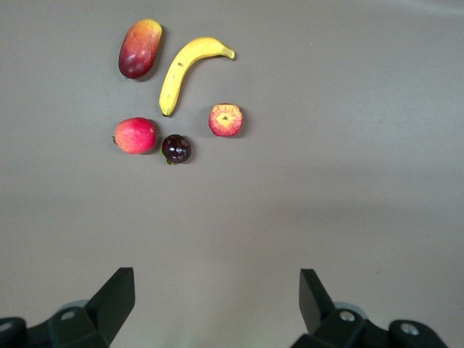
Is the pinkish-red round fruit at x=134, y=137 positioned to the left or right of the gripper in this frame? left
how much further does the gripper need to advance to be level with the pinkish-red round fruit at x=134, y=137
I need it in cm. 39.1
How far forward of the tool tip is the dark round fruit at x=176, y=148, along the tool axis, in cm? 40.7
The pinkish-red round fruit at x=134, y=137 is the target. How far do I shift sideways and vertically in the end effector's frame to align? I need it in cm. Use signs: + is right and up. [-18.5, 10.6]
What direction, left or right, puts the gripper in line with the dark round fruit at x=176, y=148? left
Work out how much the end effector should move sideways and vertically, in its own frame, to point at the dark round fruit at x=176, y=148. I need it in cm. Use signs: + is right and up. [-10.6, 8.3]
